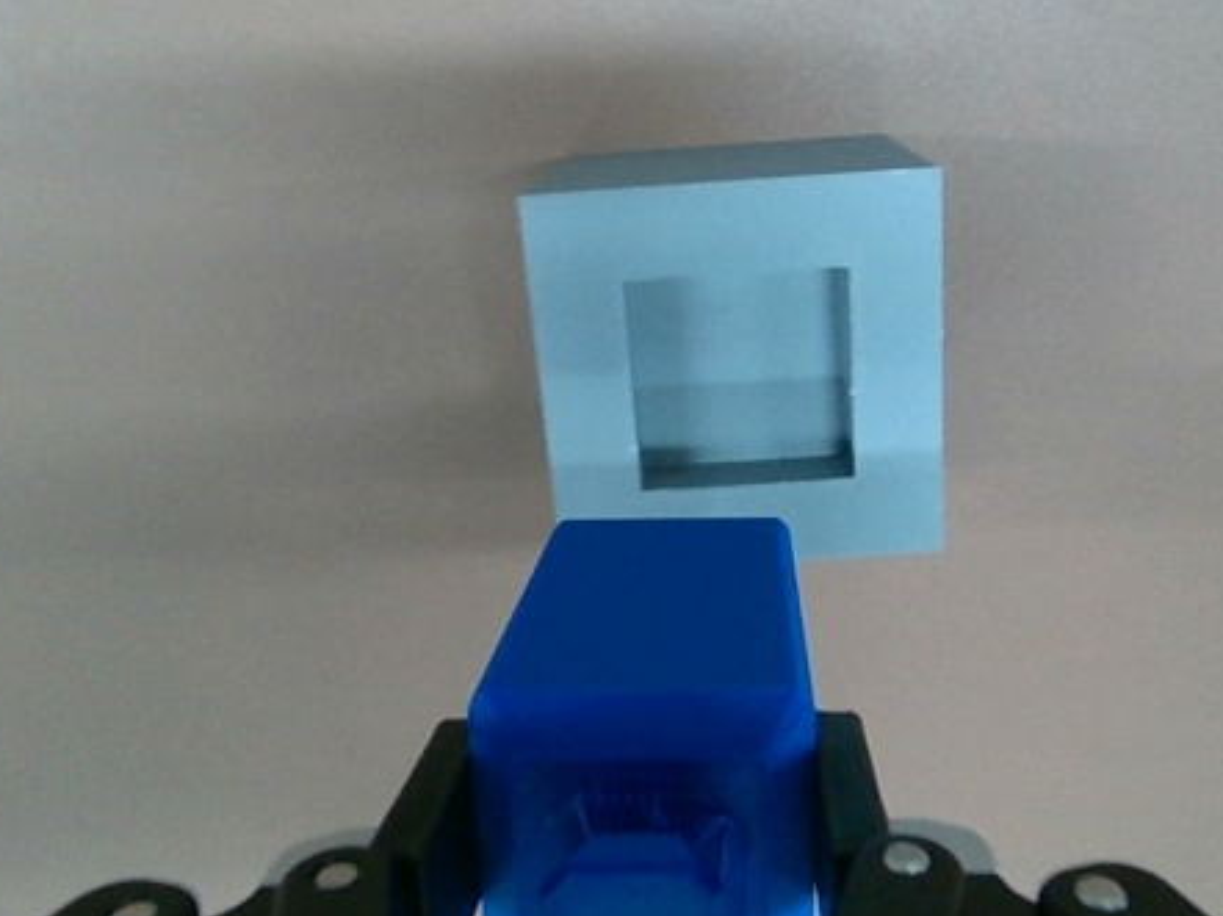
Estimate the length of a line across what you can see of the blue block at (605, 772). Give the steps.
Real size ≈ 4.4 cm
Edge pixels: (471, 772), (814, 772)
Apparent size = 814 - 471 = 343 px
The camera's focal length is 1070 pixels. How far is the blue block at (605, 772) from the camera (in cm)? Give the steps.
Distance from the camera = focal length × real size / apparent size = 1070 × 4.4 / 343 = 13.7 cm
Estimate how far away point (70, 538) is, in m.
0.33
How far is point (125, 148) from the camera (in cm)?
29.9
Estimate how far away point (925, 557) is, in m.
0.33
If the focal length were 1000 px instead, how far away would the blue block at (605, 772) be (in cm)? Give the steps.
Distance from the camera = focal length × real size / apparent size = 1000 × 4.4 / 343 = 12.8 cm
